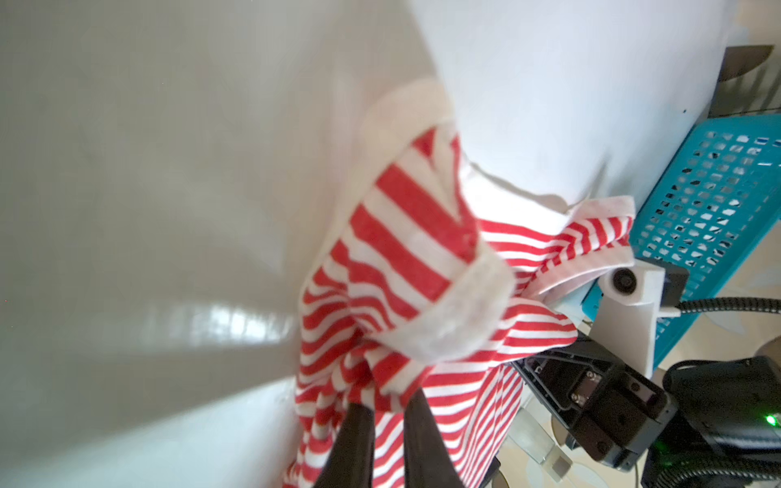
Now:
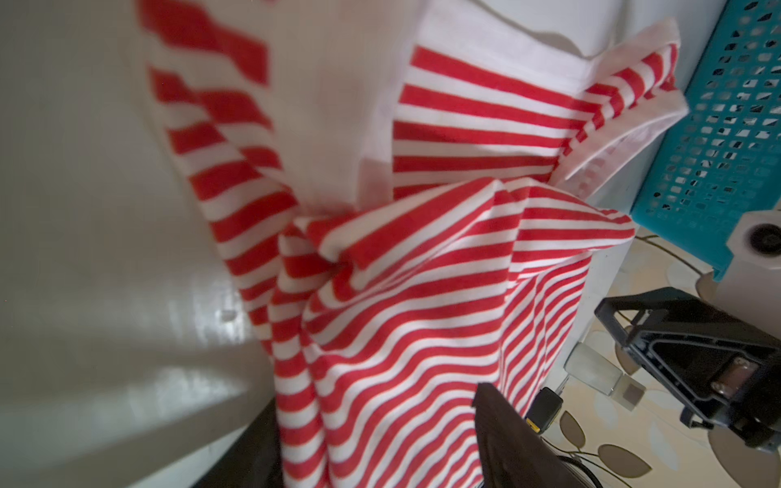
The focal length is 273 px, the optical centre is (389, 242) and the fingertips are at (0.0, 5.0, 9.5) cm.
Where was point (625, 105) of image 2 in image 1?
[592, 248]
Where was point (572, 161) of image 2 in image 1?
[547, 280]
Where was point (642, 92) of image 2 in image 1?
[605, 242]
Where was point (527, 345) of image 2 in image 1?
[487, 422]
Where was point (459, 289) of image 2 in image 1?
[451, 386]
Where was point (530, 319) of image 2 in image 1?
[492, 399]
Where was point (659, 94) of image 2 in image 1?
[617, 246]
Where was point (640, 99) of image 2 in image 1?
[603, 246]
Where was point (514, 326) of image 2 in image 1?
[481, 407]
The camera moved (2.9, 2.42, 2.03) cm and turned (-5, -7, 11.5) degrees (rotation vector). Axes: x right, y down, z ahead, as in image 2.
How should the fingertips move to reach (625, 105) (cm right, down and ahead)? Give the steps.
Match in image 1: (592, 248)
Lens distortion: small, but non-square pixels can throw off triangulation
Depth by eye ≈ 13.5 cm
Right of the camera ≈ 11.8 cm
Down from the camera ≈ -6.4 cm
Offset = (right, down, depth) − fingertips = (11.8, -6.4, 13.5) − (0.0, 5.0, 9.5) = (11.8, -11.4, 4.0) cm
Between the fingers? no
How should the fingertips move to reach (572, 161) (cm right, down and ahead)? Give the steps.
Match in image 1: (547, 280)
Lens distortion: small, but non-square pixels can throw off triangulation
Depth by eye ≈ 14.0 cm
Right of the camera ≈ 9.4 cm
Down from the camera ≈ -3.9 cm
Offset = (right, down, depth) − fingertips = (9.4, -3.9, 14.0) − (0.0, 5.0, 9.5) = (9.4, -8.9, 4.5) cm
Between the fingers? no
